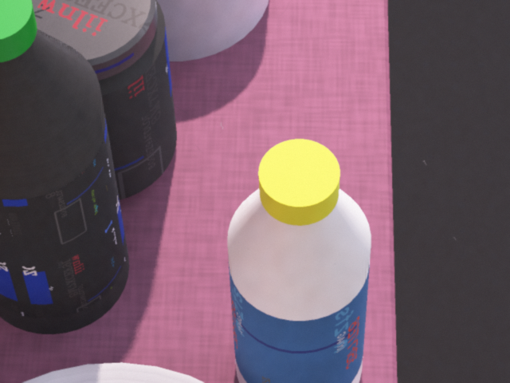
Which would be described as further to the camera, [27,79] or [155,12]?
[155,12]

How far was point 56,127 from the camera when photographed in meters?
0.624

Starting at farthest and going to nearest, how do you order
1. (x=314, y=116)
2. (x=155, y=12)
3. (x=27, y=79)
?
1. (x=314, y=116)
2. (x=155, y=12)
3. (x=27, y=79)

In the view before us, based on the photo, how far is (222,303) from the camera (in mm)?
742

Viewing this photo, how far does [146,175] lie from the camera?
2.500 ft

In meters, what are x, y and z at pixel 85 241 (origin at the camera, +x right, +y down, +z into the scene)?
(-0.072, 0.021, 0.684)

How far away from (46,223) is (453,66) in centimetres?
129.3

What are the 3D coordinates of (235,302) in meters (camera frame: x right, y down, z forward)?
(-0.008, 0.045, 0.654)

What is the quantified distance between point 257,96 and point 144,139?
0.088 metres

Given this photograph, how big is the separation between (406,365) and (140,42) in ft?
3.428

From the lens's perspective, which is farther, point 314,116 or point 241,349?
point 314,116

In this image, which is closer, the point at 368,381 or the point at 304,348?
the point at 304,348

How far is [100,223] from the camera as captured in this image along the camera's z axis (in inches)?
27.01

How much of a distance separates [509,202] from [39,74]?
1238mm

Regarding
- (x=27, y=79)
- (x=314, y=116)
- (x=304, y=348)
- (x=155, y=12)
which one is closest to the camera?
(x=27, y=79)

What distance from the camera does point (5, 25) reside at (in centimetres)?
59.2

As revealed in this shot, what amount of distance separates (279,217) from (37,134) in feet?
0.330

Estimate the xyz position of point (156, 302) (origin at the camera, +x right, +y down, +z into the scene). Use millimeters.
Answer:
(-45, 51, 743)

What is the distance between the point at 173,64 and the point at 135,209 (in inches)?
3.48

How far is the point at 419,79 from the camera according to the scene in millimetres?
1893

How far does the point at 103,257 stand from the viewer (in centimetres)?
70.5

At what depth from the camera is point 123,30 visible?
0.692 metres

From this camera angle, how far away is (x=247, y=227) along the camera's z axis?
62.0 cm
